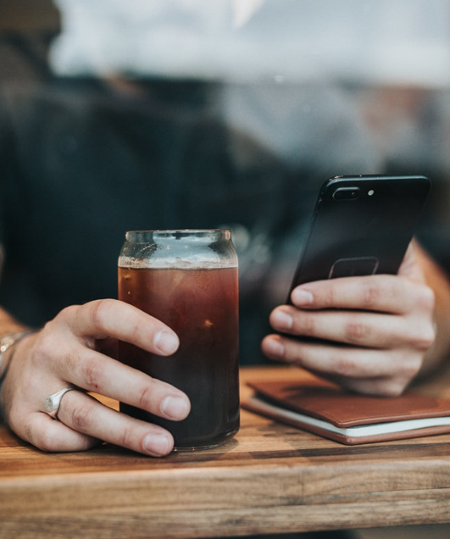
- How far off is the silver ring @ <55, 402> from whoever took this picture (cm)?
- It's 56.9 cm away.
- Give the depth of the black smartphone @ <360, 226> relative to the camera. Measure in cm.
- Estimated at 62.5 cm.
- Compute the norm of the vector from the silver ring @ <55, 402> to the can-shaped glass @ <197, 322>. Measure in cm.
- I'd say 10.8 cm.
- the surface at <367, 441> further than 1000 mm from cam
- no
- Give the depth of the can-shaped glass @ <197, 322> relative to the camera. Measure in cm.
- About 55.0 cm.
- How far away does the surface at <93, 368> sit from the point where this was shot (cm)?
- Maybe 55.3 cm.
